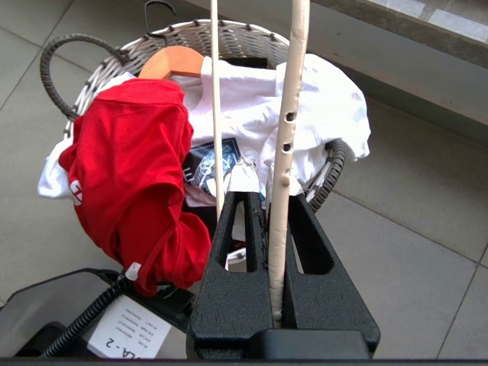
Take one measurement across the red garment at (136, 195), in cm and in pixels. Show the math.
Actual size ≈ 25.5 cm
Edges: (113, 87), (156, 285)
Size in pixels = √((156 - 113)² + (285 - 87)²) = 203 px
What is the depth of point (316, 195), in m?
0.32
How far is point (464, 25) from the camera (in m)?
0.48
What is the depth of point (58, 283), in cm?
51.6
